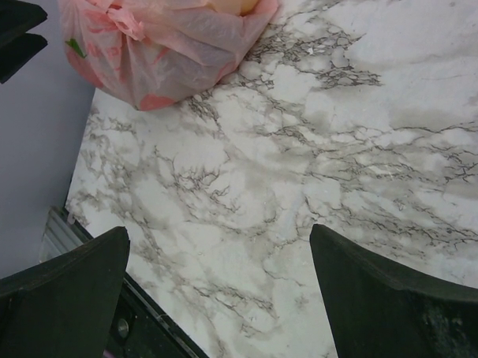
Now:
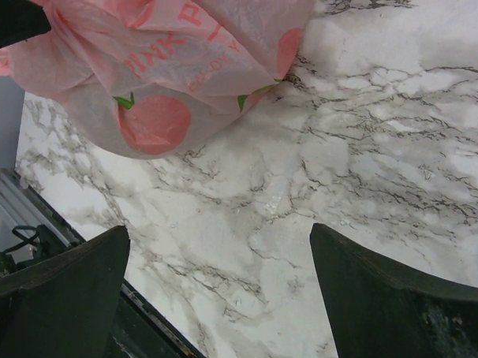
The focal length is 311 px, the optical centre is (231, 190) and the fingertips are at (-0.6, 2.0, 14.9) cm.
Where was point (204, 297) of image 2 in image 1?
[224, 315]
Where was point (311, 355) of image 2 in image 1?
out of view
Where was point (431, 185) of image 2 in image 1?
[404, 215]
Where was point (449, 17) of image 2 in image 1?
[408, 93]
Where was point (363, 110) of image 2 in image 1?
[350, 158]
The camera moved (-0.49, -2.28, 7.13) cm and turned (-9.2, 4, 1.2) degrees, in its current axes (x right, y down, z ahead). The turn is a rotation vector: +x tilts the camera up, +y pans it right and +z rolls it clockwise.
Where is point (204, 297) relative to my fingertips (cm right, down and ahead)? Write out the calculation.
In image 1: (224, 315)
Lens distortion: small
Corrected for the turn = (224, 315) rotated by (9.2, -4, -1.2) degrees = (205, 261)
Parallax in y = 261 - 297 = -36 px
Pixels from centre = 261 - 190 = 71 px
Depth = (focal length * move down - pixels from centre * move ahead) / parallax = (311 * (-2.28) - 71 * 7.13) / (-36) = (-709.08 - 506.23) / (-36) = -1215.31 / (-36) = 33.8 cm
Right of the camera = (x - centre x) * depth / focal length = (204 - 231) * 33.8 / 311 = -2.9 cm
Down from the camera = (y - centre y) * depth / focal length = (297 - 190) * 33.8 / 311 = 11.6 cm
Offset = (right, down, depth) - fingertips = (-2.9, 11.6, 33.8) - (-0.6, 2.0, 14.9) = (-2.3, 9.6, 18.9) cm
Between the fingers? no
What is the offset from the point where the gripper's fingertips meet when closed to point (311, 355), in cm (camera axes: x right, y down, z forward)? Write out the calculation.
In image 1: out of view, so can't triangulate
Depth by eye: about 27.5 cm
Right of the camera = (x - centre x) * depth / focal length = (311 - 231) * 27.5 / 311 = 7.1 cm
Down from the camera = (y - centre y) * depth / focal length = (355 - 190) * 27.5 / 311 = 14.6 cm
Offset = (right, down, depth) - fingertips = (7.1, 14.6, 27.5) - (-0.6, 2.0, 14.9) = (7.7, 12.6, 12.6) cm
Between the fingers? no
